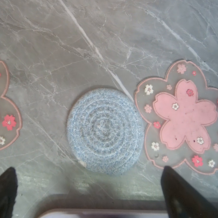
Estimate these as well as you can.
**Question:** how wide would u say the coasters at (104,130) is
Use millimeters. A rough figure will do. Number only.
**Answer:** 108

